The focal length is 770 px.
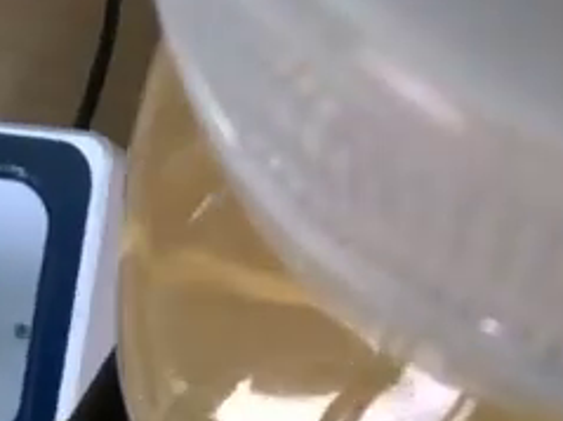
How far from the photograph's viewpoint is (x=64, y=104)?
0.282 meters

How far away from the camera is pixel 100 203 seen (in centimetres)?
19.3

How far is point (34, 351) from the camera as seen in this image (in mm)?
189

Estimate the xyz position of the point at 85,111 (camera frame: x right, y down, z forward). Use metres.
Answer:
(-0.066, -0.033, 0.274)

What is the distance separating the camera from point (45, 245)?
19.2 centimetres

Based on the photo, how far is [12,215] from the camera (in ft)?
0.646

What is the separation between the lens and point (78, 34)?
291 mm

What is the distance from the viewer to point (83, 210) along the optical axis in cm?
19.3

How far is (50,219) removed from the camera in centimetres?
19.3

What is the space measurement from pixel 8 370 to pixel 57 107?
0.395 feet

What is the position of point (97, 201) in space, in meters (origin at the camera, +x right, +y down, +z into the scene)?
(-0.044, -0.002, 0.193)

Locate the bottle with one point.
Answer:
[561, 306]

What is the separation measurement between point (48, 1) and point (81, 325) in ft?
0.516

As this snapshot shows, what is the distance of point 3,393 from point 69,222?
44mm
